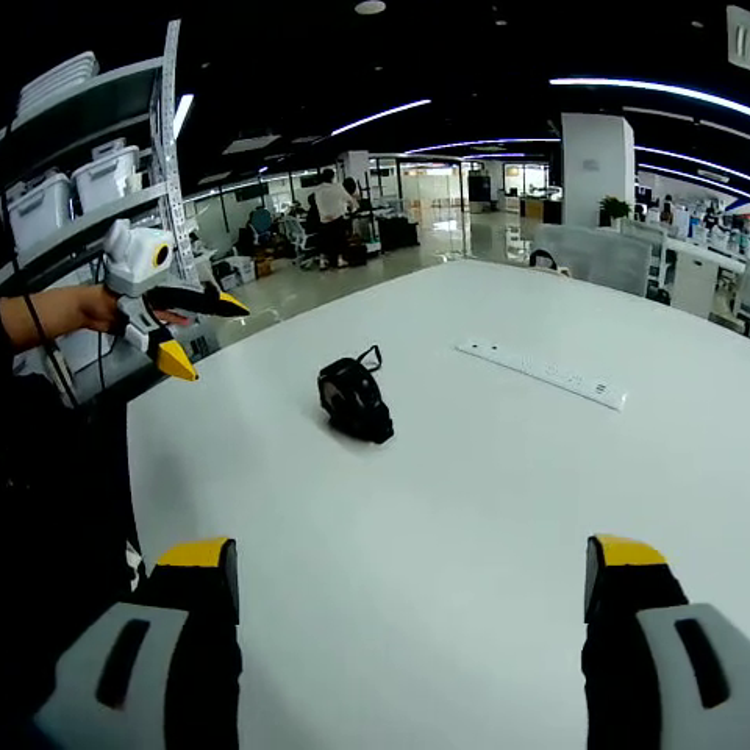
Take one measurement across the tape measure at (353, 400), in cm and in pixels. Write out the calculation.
Real span ≈ 9.9 cm
Endpoints: (347, 358), (360, 439)
Span in pixels = √((360 - 347)² + (439 - 358)²) = 82 px
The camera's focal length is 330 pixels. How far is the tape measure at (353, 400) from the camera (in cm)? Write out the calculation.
Distance from the camera = focal length · real span / span in pixels = 330 · 9.9 / 82 = 39.8 cm
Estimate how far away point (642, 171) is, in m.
4.142
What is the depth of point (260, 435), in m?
0.414
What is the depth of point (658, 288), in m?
2.227
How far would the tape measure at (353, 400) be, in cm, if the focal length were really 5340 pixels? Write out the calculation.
Distance from the camera = focal length · real span / span in pixels = 5340 · 9.9 / 82 = 644.7 cm
